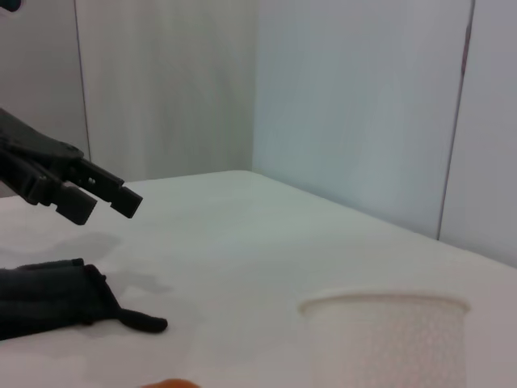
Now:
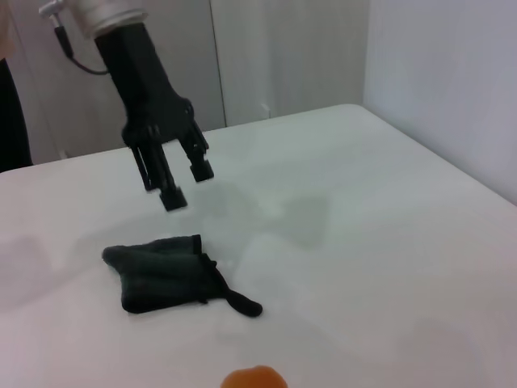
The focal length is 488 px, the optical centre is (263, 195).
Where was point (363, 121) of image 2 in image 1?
[254, 180]
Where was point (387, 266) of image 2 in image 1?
[303, 280]
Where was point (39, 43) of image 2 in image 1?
out of view
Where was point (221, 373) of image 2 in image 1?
out of view
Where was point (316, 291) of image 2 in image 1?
[229, 305]
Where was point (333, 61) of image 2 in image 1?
[215, 148]
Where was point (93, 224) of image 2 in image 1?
out of view
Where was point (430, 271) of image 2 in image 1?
[349, 281]
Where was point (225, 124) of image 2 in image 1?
hidden
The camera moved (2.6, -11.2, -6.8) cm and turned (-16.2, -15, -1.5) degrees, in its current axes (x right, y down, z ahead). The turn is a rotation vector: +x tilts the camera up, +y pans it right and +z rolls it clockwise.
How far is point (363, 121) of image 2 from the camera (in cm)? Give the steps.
Same point in image 1: (254, 180)
Lens distortion: small
Corrected for the turn = (254, 180) rotated by (16.2, 15, 1.5) degrees = (390, 35)
Disparity in y = 35 − 121 = -86 px
Pixels from centre = 35 − 195 = -160 px
Depth = (focal length × move down − pixels from centre × move ahead) ÷ disparity = (488 × (-11.2) − (-160) × (-6.8)) ÷ (-86) = (-5465.6 − 1088) ÷ (-86) = -6553.6 ÷ (-86) = 76.2 cm
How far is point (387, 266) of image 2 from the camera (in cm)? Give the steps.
Same point in image 1: (303, 280)
Lens distortion: small
Corrected for the turn = (303, 280) rotated by (16.2, 15, 1.5) degrees = (437, 144)
Disparity in y = 144 − 266 = -122 px
Pixels from centre = 144 − 195 = -51 px
Depth = (focal length × move down − pixels from centre × move ahead) ÷ disparity = (488 × (-11.2) − (-51) × (-6.8)) ÷ (-122) = (-5465.6 − 346.8) ÷ (-122) = -5812.4 ÷ (-122) = 47.6 cm
